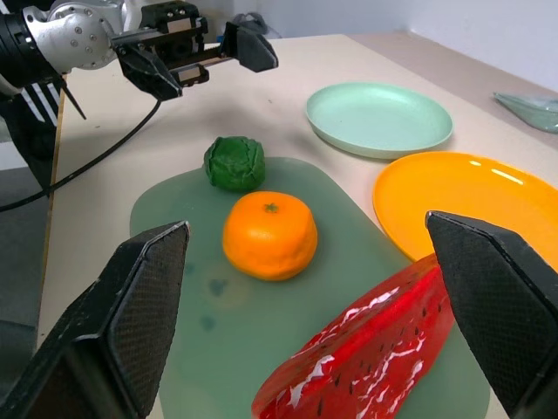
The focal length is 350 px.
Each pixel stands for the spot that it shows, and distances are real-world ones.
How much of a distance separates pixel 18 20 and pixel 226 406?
13.40 inches

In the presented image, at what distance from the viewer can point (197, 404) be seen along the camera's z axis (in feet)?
0.684

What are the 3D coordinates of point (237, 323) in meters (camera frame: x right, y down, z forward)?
(-0.027, 0.083, 0.248)

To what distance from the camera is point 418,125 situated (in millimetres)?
472

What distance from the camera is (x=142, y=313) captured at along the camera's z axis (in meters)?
0.067

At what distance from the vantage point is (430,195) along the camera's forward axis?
360 mm

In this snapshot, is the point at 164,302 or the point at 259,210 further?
the point at 259,210

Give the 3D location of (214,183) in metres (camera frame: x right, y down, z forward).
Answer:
(-0.060, -0.025, 0.337)

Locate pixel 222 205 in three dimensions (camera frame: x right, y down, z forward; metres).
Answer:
(-0.052, -0.003, 0.340)

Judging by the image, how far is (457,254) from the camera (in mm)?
85

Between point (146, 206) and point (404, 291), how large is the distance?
0.250 meters

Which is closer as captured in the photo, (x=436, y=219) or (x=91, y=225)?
(x=436, y=219)

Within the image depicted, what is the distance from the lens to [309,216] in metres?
0.265

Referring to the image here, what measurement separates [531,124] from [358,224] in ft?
1.159

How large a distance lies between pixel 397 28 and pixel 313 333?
2.671 ft

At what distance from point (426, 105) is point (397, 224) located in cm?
25.7

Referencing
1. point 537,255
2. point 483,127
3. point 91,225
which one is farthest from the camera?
point 483,127

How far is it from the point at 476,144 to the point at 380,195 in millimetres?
195

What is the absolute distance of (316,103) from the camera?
498mm

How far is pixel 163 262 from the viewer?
0.259 ft

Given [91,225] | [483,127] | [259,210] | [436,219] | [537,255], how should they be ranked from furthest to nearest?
[483,127]
[91,225]
[259,210]
[436,219]
[537,255]

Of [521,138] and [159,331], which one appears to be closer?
[159,331]

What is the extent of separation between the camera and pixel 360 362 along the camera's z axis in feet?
0.514
